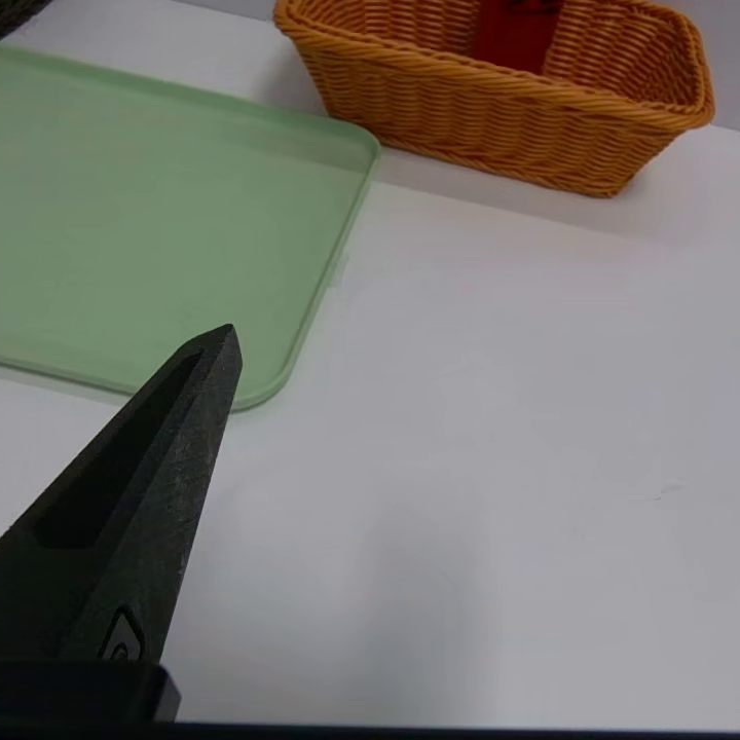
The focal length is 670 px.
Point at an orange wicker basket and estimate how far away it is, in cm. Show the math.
Location: (560, 130)
Edges: (323, 98), (712, 98)
Apparent size = 712 − 323 = 389 px
Real size ≈ 26.1 cm
Distance from the camera = focal length × real size ÷ apparent size = 670 × 26.1 ÷ 389 = 45.0 cm
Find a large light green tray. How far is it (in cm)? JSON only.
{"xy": [44, 209], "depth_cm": 39.2}
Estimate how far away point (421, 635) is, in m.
0.268
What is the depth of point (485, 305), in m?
0.398
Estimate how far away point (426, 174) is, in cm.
47.8
